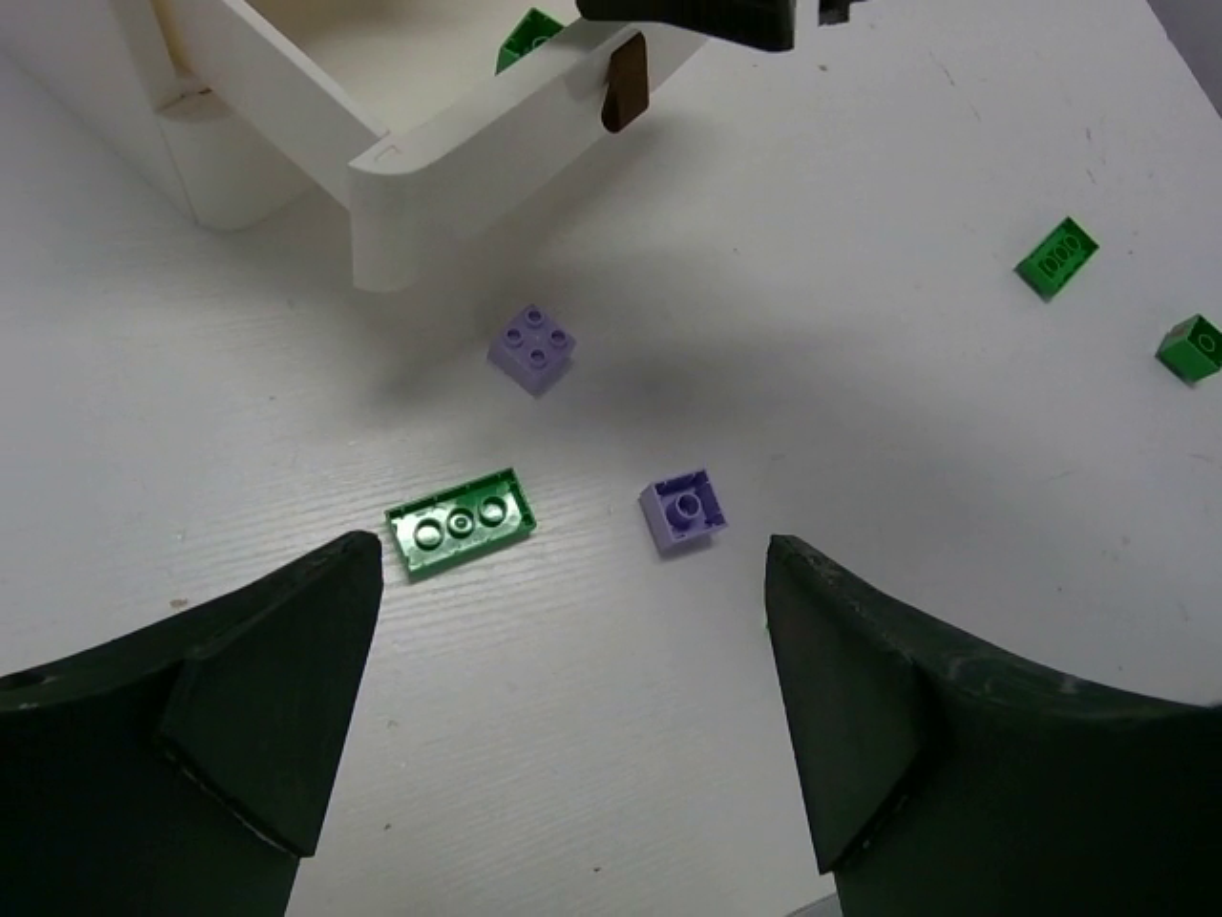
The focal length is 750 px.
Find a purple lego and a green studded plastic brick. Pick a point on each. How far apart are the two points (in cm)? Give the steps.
Purple lego: at (531, 348), depth ≈ 37.6 cm
Green studded plastic brick: at (443, 530), depth ≈ 35.1 cm
Gap in the image plane ≈ 9.7 cm
Depth gap = 37.6 - 35.1 = 2.5 cm
Distance = sqrt(gap in the image plane^2 + depth gap^2) = sqrt(9.7^2 + 2.5^2) = 10.0 cm
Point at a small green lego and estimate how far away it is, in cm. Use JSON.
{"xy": [1190, 352], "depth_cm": 50.4}
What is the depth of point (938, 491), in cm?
43.7
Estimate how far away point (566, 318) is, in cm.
41.2
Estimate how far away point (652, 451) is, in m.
0.40
